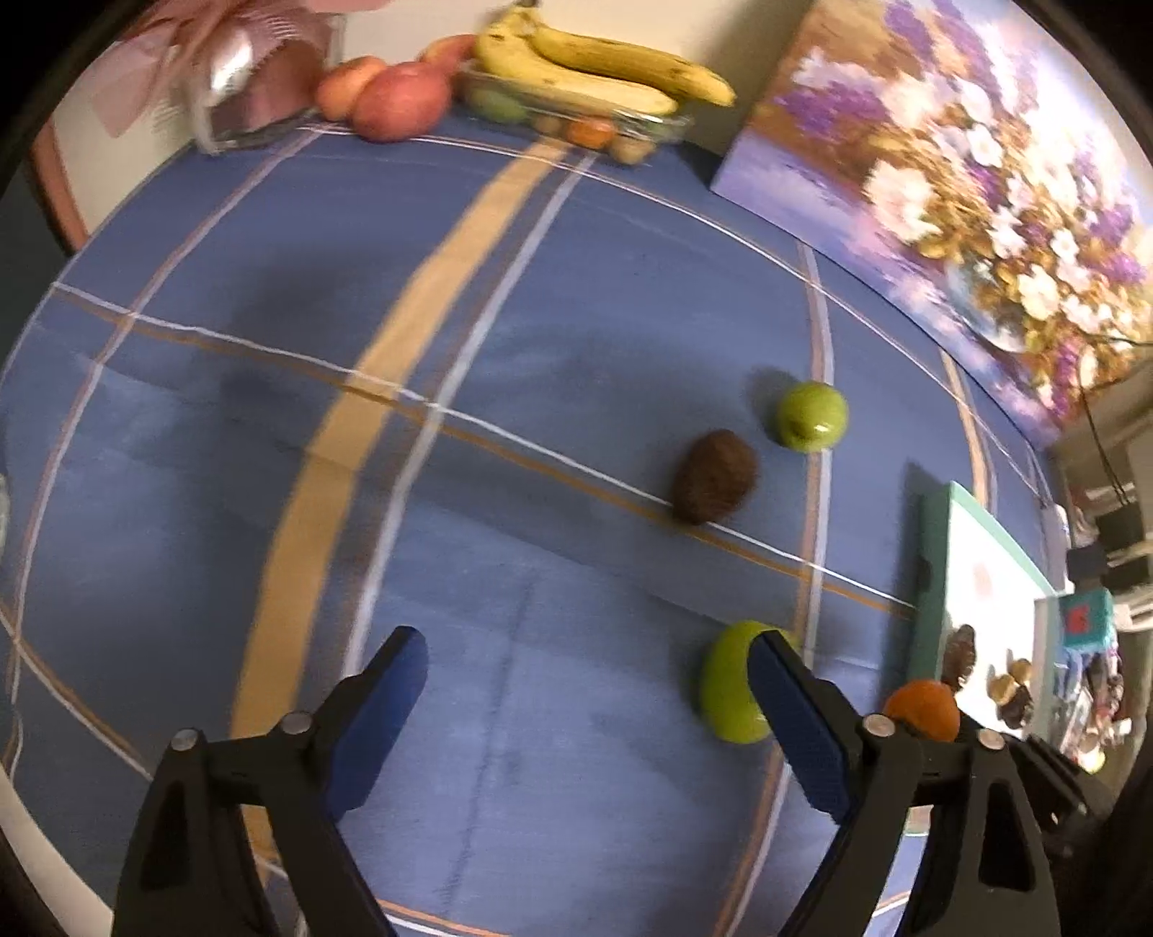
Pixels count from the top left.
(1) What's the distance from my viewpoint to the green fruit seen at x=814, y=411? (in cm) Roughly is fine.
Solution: 20cm
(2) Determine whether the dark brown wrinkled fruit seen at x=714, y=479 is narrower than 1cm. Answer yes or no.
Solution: no
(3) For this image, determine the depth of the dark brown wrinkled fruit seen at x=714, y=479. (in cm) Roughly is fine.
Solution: 18cm
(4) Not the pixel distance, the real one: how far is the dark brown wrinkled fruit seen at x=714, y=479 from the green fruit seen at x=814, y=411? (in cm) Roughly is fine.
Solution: 8cm
